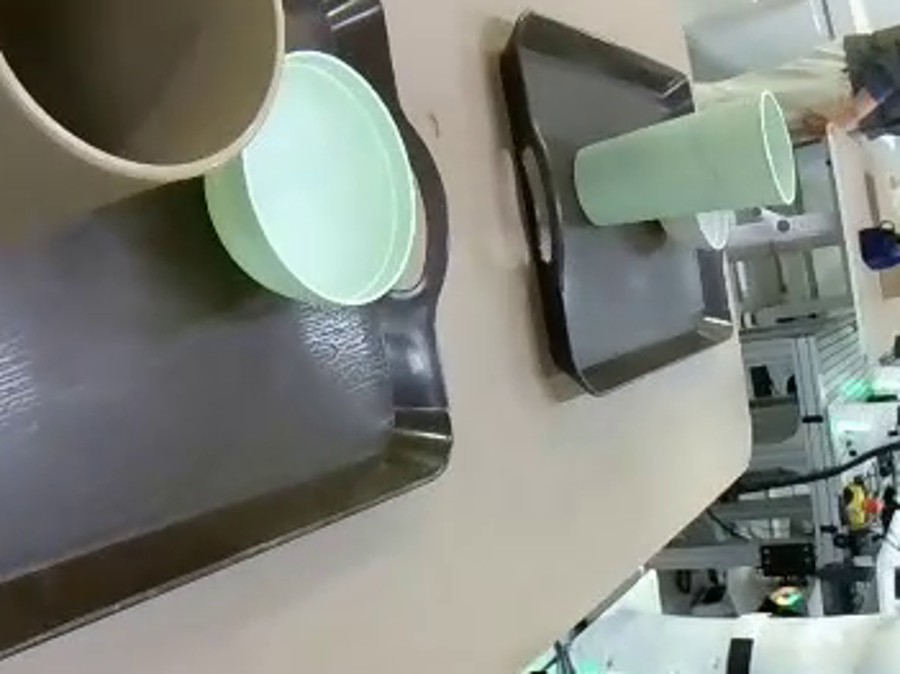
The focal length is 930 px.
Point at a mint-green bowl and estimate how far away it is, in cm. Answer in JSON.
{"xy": [311, 208], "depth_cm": 42.5}
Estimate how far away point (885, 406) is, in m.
2.45
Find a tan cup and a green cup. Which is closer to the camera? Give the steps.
Tan cup: at (78, 55), depth ≈ 23.5 cm
Green cup: at (721, 157), depth ≈ 64.0 cm
Depths: 23.5 < 64.0
Closer to the camera: tan cup
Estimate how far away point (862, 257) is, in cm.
241.3
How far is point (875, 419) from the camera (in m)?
2.42
